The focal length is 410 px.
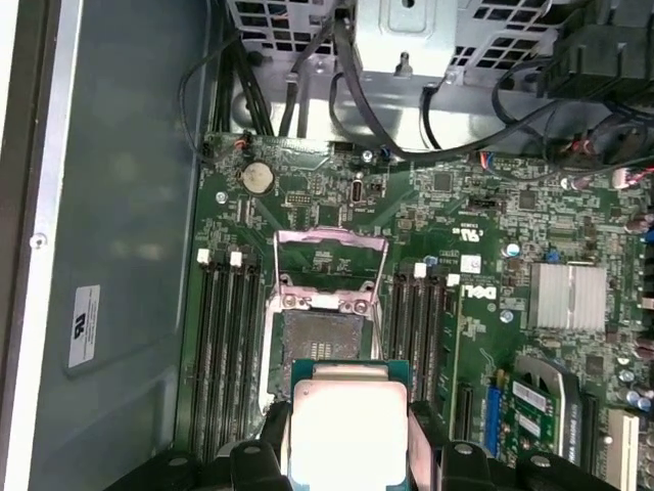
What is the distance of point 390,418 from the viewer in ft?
0.483

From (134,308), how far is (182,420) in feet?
0.343

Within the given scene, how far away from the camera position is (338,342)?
0.263m

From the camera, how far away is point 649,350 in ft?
0.861

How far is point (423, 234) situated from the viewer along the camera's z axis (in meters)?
0.270

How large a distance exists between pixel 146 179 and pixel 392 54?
132mm

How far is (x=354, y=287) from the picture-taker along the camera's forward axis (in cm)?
26.8

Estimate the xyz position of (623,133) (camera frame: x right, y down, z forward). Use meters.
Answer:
(0.200, -0.078, 0.268)

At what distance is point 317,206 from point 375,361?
137 mm

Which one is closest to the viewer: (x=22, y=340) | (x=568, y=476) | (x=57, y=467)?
(x=568, y=476)

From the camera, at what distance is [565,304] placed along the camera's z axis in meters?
0.258

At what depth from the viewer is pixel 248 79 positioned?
0.930 ft

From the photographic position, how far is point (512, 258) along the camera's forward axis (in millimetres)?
268

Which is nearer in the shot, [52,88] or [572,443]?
[52,88]

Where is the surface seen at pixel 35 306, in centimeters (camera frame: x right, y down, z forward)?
(-8.5, 1.7, 11.7)

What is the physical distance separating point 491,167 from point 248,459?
0.241 meters

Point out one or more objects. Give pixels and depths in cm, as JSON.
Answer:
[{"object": "open socket", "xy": [321, 343], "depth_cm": 26.3}, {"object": "cpu", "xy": [348, 430], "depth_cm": 14.7}]

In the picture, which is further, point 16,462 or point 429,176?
point 429,176
